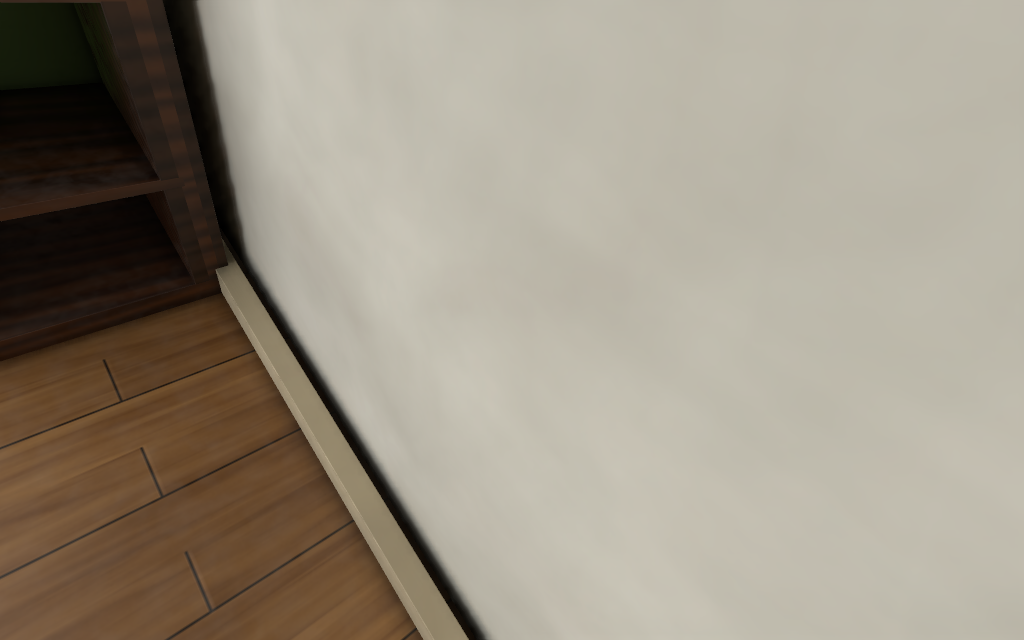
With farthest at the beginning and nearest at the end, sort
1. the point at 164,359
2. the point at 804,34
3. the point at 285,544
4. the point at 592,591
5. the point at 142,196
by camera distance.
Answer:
the point at 142,196 → the point at 164,359 → the point at 285,544 → the point at 592,591 → the point at 804,34

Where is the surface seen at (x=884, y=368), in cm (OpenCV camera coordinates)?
(17.2, 2.2, 22.5)

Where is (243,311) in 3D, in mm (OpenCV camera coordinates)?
(-623, -20, 1128)

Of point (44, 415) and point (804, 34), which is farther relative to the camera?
point (44, 415)

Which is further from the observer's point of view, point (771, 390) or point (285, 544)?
point (285, 544)

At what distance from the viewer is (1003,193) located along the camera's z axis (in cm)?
17.5

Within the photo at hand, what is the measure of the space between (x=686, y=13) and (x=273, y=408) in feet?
3.69

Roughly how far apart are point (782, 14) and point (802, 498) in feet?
0.82

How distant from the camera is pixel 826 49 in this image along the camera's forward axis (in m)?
0.20

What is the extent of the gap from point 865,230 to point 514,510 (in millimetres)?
487

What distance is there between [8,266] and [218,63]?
0.74 m

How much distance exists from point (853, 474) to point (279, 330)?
123.6 cm

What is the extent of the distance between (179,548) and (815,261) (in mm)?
1105

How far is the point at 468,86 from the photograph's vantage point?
369mm

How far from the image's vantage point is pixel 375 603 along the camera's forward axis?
36.54 inches

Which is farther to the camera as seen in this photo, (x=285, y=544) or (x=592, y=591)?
(x=285, y=544)

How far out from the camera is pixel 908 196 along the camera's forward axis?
7.69 inches

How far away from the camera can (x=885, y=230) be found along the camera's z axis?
205 mm

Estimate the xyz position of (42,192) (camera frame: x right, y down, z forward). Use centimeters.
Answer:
(-82.3, -22.4, 85.3)

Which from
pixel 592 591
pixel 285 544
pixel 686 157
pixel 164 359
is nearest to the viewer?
pixel 686 157

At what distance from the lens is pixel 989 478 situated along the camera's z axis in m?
0.21

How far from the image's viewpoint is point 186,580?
87.2cm

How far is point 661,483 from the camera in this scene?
370 mm
